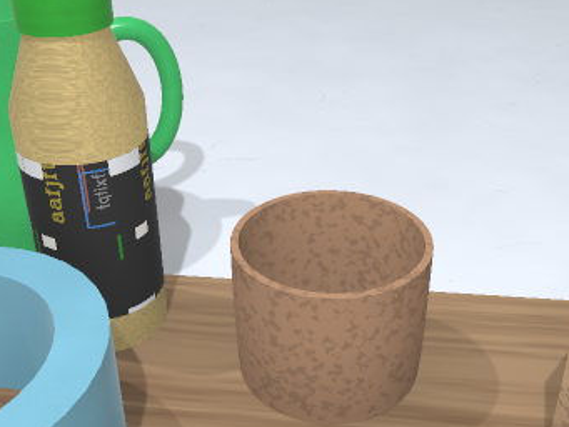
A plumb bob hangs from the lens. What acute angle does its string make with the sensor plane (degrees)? 30 degrees
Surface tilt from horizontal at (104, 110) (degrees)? 70 degrees
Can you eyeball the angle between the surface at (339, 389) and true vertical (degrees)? 2 degrees
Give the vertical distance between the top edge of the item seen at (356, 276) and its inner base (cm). 4.3 cm
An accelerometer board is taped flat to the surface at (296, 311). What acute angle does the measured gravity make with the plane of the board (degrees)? 0 degrees
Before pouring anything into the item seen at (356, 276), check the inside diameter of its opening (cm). 6.0 cm
